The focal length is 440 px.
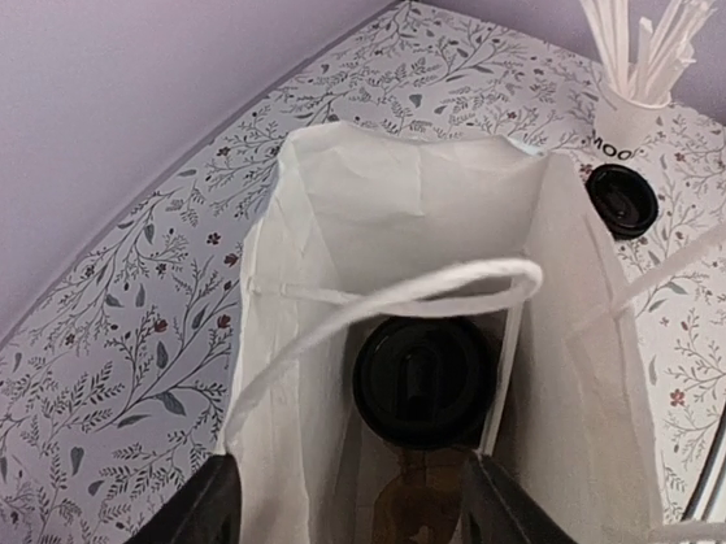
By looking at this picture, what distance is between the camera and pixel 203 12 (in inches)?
18.91

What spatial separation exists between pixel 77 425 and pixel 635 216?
648mm

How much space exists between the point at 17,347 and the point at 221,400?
1.001 feet

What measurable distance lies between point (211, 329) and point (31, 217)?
27.5cm

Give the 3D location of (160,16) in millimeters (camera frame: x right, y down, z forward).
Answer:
(-245, -309, 436)

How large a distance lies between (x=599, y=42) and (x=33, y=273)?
72.7cm

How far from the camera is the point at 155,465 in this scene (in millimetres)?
359

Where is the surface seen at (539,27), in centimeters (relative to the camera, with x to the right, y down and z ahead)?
(32.5, -43.8, 67.6)

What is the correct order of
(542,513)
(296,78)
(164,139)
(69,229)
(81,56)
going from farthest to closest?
(296,78)
(164,139)
(69,229)
(81,56)
(542,513)

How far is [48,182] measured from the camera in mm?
429

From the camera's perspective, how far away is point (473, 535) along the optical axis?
0.086m

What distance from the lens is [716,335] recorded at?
14.35 inches

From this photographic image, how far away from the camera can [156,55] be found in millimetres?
464

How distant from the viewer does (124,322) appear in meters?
0.441

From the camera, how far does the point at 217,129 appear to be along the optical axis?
0.588 metres

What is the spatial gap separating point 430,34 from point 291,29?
0.234 metres

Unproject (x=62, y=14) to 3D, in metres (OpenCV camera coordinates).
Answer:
(-0.318, -0.270, 0.338)

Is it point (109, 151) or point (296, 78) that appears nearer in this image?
point (109, 151)

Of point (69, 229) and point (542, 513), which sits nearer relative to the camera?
point (542, 513)

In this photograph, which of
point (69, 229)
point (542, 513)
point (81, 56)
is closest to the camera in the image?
point (542, 513)

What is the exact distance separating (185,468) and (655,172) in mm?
634

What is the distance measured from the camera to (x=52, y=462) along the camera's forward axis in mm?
360

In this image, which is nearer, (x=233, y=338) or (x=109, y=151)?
(x=233, y=338)
